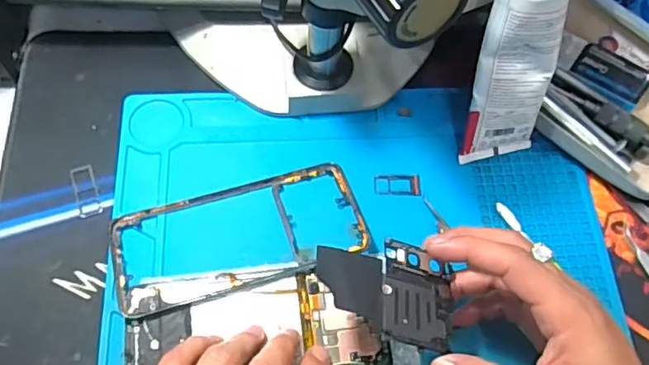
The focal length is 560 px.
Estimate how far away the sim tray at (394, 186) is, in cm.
40.5
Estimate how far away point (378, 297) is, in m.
0.312
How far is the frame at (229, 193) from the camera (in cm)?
37.7
